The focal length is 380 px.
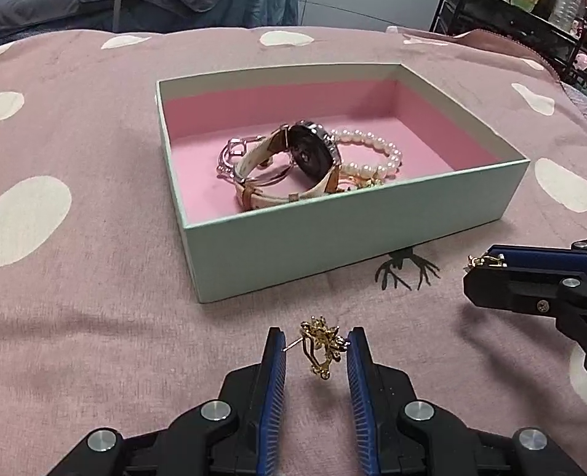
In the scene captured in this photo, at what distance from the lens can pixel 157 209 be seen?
0.197 meters

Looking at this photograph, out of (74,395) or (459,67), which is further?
(459,67)

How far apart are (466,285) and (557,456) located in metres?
0.104

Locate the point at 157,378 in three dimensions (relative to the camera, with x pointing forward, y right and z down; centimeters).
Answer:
(12.9, -5.1, 5.2)

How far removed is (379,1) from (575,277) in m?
1.403

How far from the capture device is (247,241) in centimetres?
14.9

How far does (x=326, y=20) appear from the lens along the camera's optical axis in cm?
128.2

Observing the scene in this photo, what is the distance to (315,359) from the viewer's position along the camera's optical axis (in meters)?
0.127

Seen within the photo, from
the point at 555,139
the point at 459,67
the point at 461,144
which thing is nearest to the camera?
the point at 461,144

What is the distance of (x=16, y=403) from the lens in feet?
0.350

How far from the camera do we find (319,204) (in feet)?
0.492

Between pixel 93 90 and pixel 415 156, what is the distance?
0.285 metres

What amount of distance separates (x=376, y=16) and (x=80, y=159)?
1347mm

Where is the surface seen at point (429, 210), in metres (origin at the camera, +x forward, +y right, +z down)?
(0.184, 0.069, -0.014)

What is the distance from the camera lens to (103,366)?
127mm

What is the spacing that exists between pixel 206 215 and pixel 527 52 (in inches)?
24.16

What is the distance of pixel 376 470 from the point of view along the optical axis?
0.214 feet

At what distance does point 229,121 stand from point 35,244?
0.530 feet

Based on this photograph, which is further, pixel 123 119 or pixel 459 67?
pixel 459 67

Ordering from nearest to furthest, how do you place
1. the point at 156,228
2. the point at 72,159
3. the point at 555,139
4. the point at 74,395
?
the point at 74,395, the point at 156,228, the point at 72,159, the point at 555,139

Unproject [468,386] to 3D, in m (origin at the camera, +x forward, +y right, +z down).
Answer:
(0.141, 0.075, 0.064)

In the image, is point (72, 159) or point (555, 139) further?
point (555, 139)

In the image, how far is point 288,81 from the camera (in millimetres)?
262
